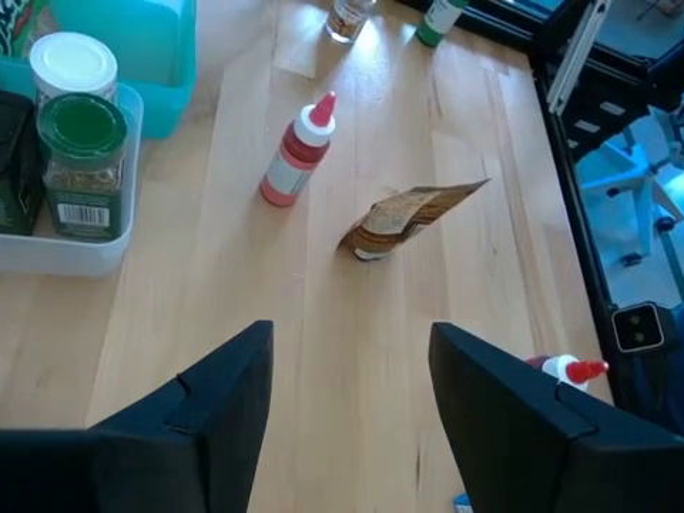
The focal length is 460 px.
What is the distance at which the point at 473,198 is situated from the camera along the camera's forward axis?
0.511m

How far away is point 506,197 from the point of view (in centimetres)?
53.6

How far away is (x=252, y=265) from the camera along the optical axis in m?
0.366

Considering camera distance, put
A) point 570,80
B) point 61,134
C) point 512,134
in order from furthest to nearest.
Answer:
point 570,80
point 512,134
point 61,134

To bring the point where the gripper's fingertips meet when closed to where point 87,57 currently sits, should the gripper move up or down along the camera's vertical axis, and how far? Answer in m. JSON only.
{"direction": "up", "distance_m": 0.135}

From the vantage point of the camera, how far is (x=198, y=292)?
33.7 cm

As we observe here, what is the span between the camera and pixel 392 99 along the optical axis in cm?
52.7

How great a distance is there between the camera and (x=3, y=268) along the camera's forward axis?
0.278 metres

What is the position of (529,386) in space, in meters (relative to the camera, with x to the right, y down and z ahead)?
(0.029, 0.020, 0.074)

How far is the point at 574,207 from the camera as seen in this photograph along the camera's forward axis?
580 mm

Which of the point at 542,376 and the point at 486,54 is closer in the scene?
the point at 542,376

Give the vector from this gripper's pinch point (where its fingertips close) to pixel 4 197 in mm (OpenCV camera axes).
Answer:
(-196, -54, 140)

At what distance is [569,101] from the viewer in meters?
0.761

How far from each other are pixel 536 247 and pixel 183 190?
1.236ft

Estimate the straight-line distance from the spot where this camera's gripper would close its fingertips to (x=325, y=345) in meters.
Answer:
0.259

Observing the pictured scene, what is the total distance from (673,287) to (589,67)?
1794mm

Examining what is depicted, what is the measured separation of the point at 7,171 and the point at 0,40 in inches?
4.06

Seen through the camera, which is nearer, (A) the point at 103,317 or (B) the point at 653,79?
(A) the point at 103,317

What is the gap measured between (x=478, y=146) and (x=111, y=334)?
17.46 inches

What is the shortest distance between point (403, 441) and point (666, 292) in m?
2.154

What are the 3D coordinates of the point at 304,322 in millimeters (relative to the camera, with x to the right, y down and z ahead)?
(-31, 52, 364)

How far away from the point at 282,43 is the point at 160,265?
29.1cm

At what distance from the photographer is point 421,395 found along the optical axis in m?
0.381

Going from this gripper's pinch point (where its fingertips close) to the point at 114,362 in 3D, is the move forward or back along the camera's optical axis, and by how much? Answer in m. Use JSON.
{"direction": "forward", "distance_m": 0.183}

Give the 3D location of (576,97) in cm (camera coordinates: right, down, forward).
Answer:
(36.8, -25.1, 75.5)

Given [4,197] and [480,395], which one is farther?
[4,197]

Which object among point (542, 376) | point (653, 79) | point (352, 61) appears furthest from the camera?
point (653, 79)
